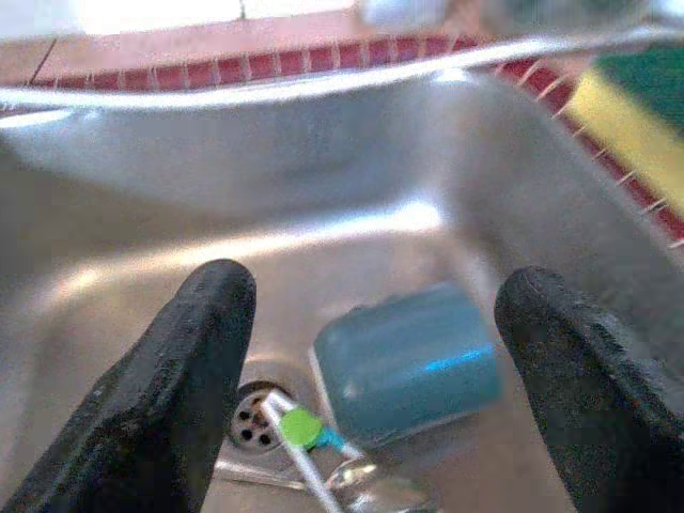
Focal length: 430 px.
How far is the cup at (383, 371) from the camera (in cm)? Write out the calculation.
Physical size ≈ 9.1 cm
Edges: (325, 392), (488, 335)
Apparent size = √((488 − 325)² + (392 − 335)²) = 173 px
Depth = focal length × physical size ÷ apparent size = 430 × 9.1 ÷ 173 = 22.6 cm
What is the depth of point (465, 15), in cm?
26.4
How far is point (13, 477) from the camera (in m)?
0.25
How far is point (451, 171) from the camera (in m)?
0.31
